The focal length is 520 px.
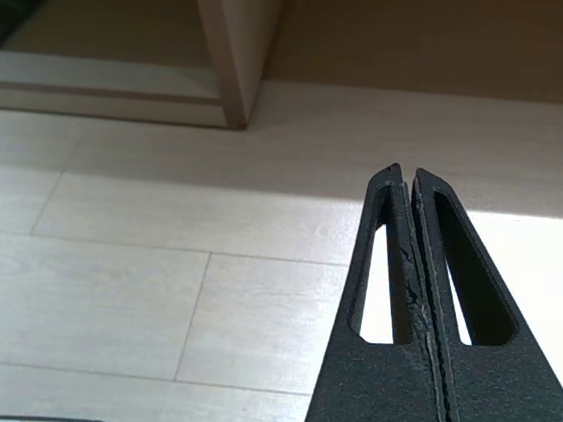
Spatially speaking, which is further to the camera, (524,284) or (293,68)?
(293,68)

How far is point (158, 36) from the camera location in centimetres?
103.5

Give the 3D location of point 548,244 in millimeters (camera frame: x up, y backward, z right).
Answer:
(-55, -787, 433)

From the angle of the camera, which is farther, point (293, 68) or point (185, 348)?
point (293, 68)

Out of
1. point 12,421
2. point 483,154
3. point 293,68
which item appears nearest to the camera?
point 12,421

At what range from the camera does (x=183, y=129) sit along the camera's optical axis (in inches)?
39.44

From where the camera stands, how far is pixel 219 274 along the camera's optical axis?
32.62 inches

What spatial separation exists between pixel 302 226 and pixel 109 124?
42.9 centimetres

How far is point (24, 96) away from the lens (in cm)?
101.9

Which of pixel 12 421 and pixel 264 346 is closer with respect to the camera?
pixel 12 421

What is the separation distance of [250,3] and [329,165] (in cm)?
30.5

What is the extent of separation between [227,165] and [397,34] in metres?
0.48

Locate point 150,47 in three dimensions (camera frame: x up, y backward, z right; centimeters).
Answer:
(30.7, -101.8, -23.9)

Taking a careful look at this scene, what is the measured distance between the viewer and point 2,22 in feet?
3.45

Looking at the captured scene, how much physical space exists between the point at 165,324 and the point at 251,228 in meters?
0.20

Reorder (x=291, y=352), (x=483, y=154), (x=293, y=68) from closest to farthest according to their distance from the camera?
(x=291, y=352)
(x=483, y=154)
(x=293, y=68)

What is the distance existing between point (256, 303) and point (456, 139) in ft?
1.53

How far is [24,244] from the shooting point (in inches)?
35.27

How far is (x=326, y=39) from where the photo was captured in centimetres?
109.7

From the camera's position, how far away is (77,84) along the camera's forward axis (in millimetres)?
979

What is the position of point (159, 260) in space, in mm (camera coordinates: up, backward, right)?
(-76, -853, -185)

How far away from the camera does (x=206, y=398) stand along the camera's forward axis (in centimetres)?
72.9

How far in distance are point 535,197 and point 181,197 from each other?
23.84 inches
